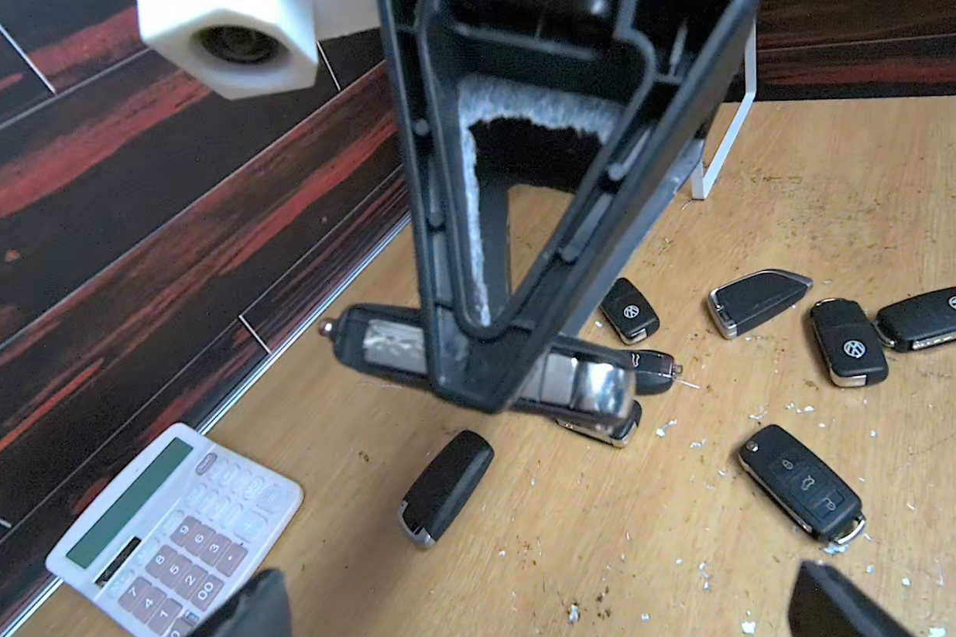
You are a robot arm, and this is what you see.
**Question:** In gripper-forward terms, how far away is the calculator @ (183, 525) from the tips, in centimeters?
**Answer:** 20.8 centimeters.

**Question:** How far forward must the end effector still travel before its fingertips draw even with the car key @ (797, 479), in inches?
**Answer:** 6.0 inches ahead.

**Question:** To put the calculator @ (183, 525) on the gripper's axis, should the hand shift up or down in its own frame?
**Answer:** Move down.

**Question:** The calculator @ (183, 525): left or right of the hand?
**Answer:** Confirmed: left.

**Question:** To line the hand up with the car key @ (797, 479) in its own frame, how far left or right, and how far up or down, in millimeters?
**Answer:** It's 146 millimeters to the right and 127 millimeters down in the gripper's frame.

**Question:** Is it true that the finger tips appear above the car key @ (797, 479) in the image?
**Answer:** No.

